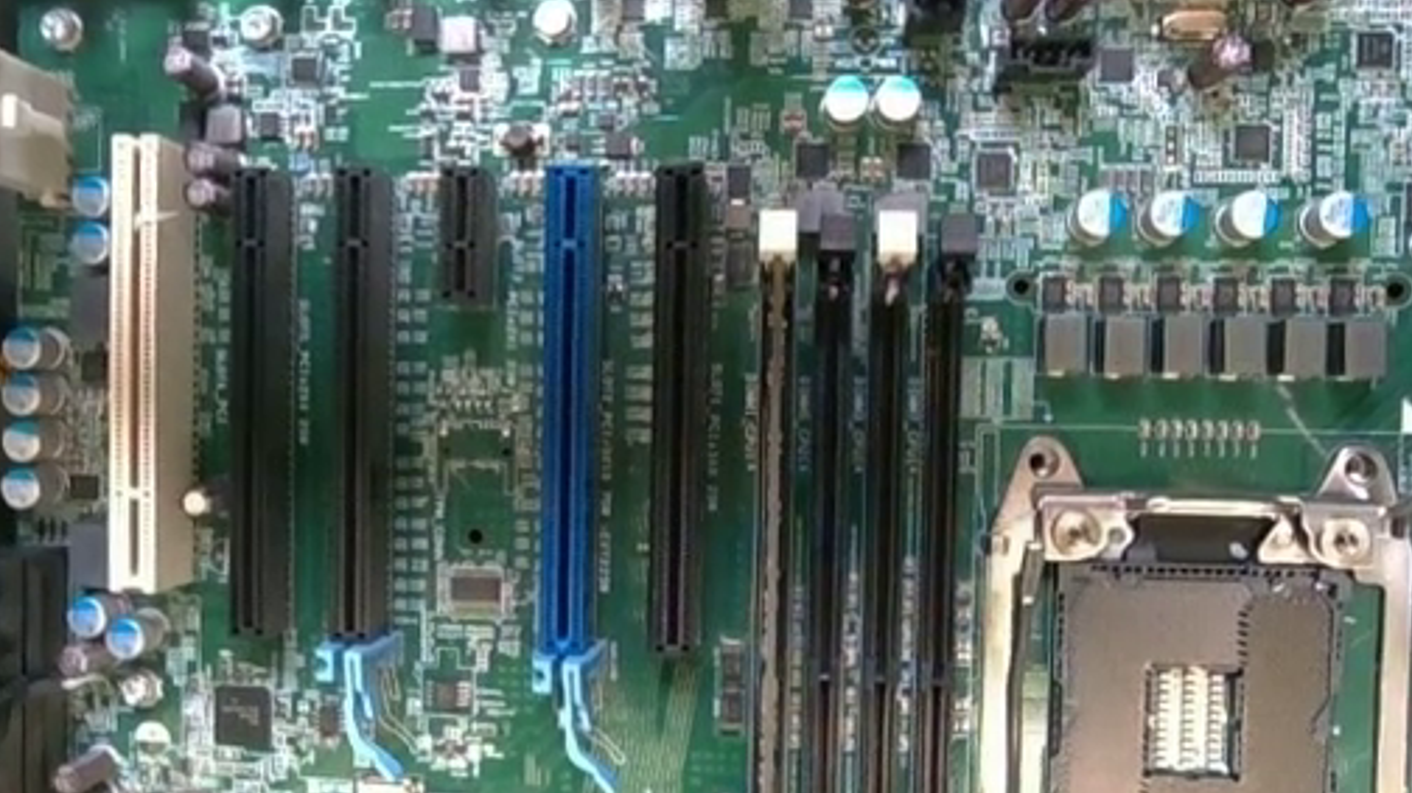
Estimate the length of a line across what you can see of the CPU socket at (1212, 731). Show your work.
Physical span ≈ 7.8 cm
Opposite edges: (977, 723), (1409, 738)
Span in pixels = √((1409 − 977)² + (738 − 723)²) = 432 px
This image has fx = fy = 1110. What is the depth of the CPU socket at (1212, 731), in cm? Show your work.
Depth = focal length × physical span / span in pixels = 1110 × 7.8 / 432 = 20.0 cm
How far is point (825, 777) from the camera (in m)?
0.209
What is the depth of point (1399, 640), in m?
0.199
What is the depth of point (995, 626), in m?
0.206
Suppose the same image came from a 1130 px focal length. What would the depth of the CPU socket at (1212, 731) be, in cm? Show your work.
Depth = focal length × physical span / span in pixels = 1130 × 7.8 / 432 = 20.4 cm
